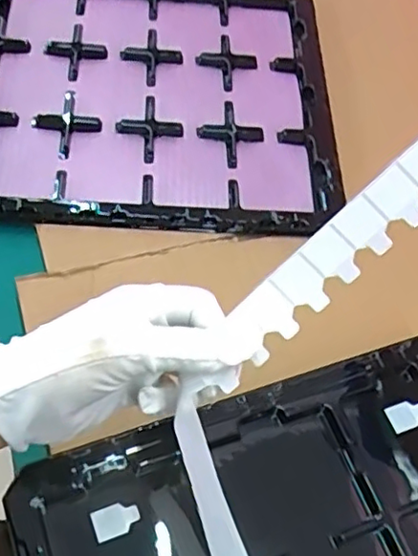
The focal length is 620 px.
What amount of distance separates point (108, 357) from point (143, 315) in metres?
0.036

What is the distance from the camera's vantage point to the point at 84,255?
1.870ft

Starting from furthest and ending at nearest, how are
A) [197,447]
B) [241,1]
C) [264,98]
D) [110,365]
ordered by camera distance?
[241,1], [264,98], [197,447], [110,365]

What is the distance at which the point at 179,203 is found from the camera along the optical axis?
588 millimetres

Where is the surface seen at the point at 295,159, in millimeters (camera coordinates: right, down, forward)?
(87, -120, 639)

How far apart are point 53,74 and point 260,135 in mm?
233

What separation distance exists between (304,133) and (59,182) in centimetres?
25.6

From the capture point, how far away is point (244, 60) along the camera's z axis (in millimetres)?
702

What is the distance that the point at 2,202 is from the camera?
559 millimetres

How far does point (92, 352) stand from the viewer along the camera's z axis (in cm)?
29.5

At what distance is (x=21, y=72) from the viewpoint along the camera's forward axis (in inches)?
26.02

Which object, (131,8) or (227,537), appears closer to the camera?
(227,537)

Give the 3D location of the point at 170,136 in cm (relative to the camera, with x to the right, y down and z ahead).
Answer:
(-4.0, -14.6, 64.4)

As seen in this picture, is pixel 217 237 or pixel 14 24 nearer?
pixel 217 237

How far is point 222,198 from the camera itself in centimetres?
59.7

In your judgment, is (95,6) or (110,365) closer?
(110,365)

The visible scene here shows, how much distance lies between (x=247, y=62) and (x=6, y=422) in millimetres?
521

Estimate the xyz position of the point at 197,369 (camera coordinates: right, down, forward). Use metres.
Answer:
(-0.006, 0.045, 0.308)

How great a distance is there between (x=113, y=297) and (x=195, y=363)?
0.203ft

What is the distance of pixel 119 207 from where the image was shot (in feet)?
1.886

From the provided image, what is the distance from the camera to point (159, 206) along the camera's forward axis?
58.4 cm

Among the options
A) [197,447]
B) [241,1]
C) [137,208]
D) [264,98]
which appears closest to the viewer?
[197,447]

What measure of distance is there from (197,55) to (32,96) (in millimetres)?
192
